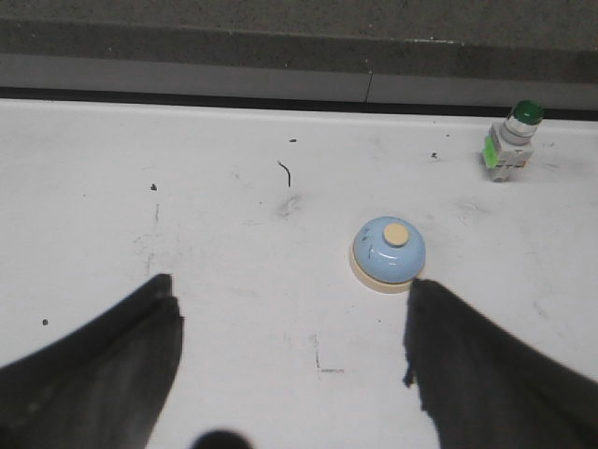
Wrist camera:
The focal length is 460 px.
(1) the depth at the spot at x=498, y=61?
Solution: around 44.2 centimetres
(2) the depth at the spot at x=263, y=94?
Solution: around 49.3 centimetres
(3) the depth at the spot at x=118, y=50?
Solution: around 43.7 centimetres
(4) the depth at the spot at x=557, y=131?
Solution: around 50.3 centimetres
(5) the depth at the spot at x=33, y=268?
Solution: around 37.3 centimetres
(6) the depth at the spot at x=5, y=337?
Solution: around 34.0 centimetres
